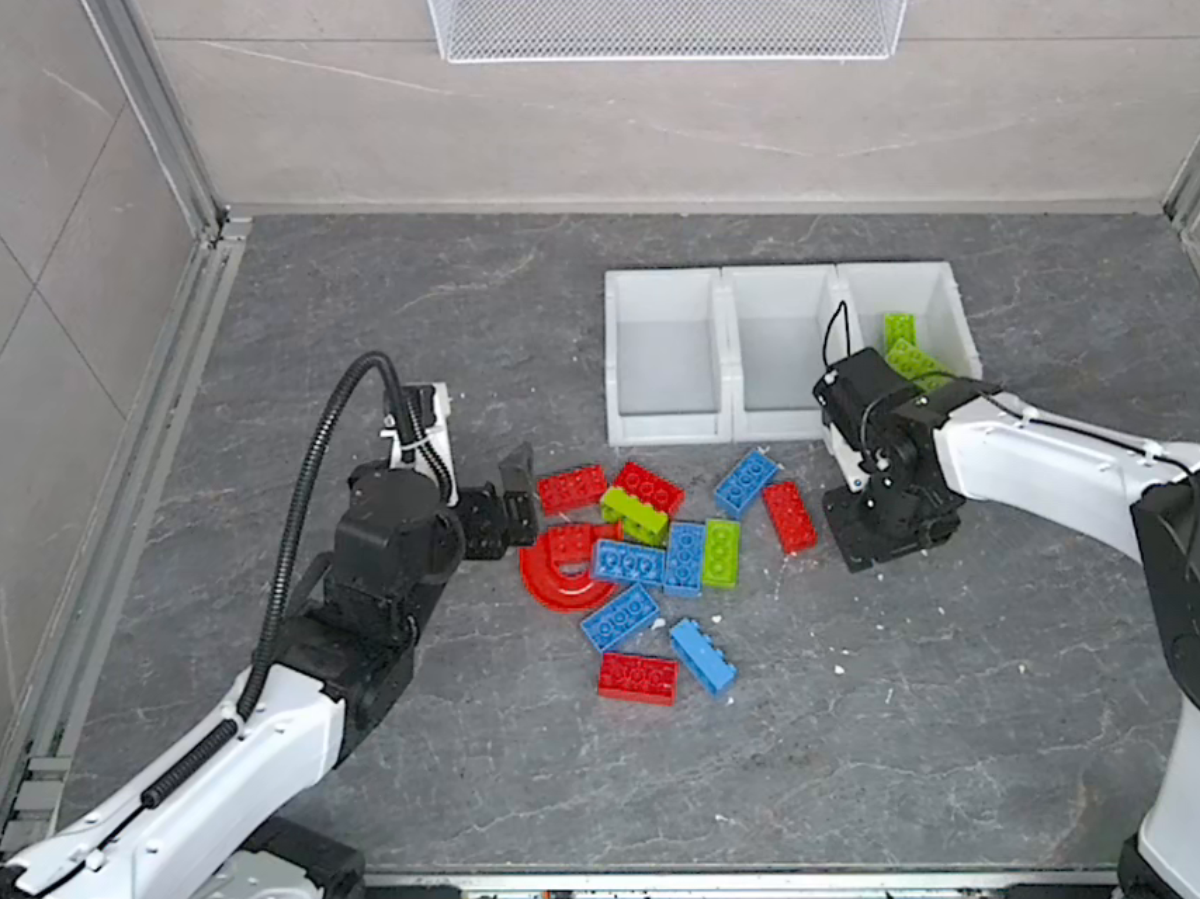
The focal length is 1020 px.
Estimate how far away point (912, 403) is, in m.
0.733
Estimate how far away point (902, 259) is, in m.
1.193
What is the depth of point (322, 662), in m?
0.614
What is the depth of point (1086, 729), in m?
0.856
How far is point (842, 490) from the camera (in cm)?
87.7
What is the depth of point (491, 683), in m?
0.879
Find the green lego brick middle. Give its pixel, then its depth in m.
(724, 540), 0.959 m
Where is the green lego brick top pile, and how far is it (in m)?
(641, 520), 0.946 m
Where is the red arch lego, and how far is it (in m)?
(559, 571), 0.929 m
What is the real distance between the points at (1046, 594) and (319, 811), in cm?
64.9
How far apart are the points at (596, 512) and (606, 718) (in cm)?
18.9
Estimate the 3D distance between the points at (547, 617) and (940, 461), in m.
0.399
